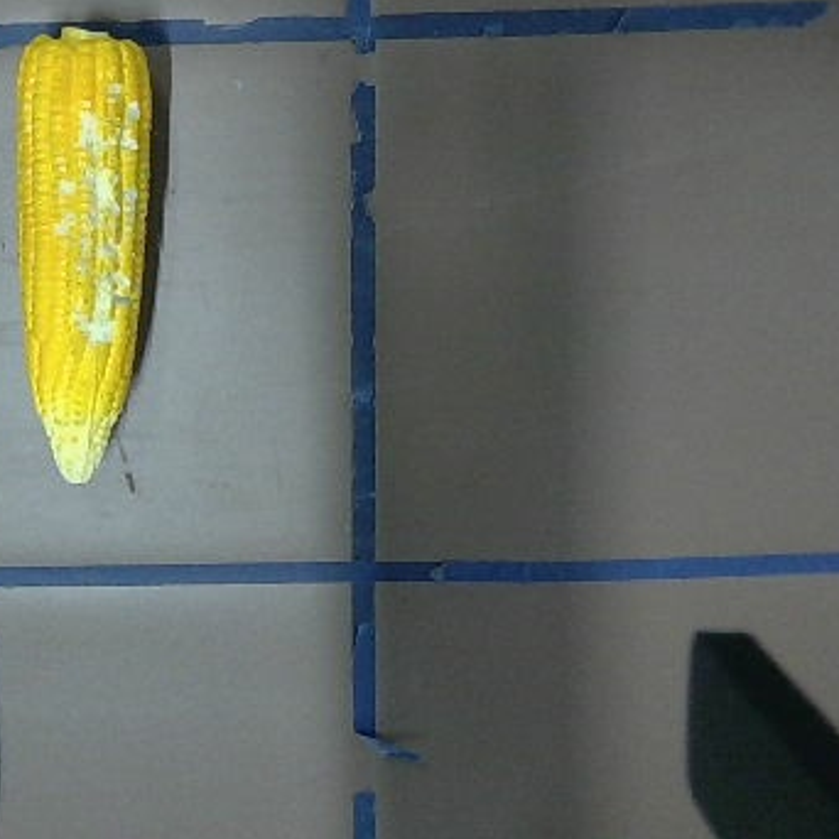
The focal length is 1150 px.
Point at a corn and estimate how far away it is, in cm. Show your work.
Position in the image: (84, 278)
Edges: (85, 30), (85, 482)
Size in the image = 482 − 30 = 452 px
Physical size ≈ 18.5 cm
Distance = focal length × physical size ÷ size in the image = 1150 × 18.5 ÷ 452 = 47.1 cm
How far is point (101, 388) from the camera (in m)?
0.455
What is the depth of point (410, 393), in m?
0.495
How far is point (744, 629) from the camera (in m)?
0.517
